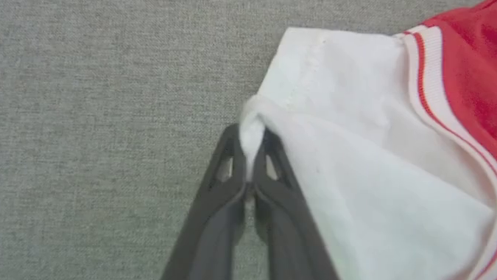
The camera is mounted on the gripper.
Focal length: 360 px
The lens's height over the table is 14.6 cm.
